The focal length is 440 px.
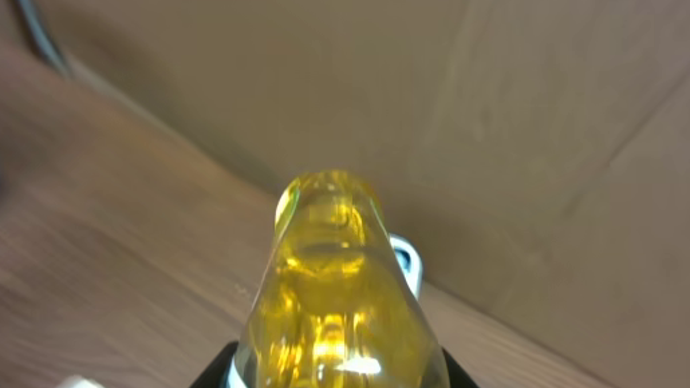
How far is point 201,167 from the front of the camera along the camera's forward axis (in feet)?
1.908

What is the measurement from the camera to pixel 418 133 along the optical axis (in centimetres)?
40.0

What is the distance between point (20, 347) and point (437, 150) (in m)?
0.431

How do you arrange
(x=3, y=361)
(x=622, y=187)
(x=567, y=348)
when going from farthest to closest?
(x=567, y=348) → (x=3, y=361) → (x=622, y=187)

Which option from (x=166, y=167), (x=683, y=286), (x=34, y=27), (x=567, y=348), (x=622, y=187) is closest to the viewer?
(x=622, y=187)

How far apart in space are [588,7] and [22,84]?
28.80 inches

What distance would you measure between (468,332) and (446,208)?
14.7cm

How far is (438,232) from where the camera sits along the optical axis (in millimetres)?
466

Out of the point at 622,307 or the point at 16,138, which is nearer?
the point at 622,307

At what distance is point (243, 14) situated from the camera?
1.433ft

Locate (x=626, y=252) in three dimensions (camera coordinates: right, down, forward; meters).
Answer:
(0.235, 0.049, 0.356)

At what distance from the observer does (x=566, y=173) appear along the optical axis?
1.130ft

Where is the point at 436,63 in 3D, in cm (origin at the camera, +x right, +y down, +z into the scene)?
(7.3, -10.4, 35.0)

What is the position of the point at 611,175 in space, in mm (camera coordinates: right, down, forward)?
(202, -14, 325)

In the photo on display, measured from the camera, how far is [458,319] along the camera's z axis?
0.482 metres

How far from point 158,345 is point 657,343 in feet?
1.558

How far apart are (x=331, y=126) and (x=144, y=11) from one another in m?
0.277

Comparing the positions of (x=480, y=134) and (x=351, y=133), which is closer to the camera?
(x=480, y=134)

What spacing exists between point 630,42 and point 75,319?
0.520 metres

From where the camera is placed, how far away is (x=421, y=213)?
46.3 centimetres

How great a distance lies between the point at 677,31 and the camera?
0.253 metres

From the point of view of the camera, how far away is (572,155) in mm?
333
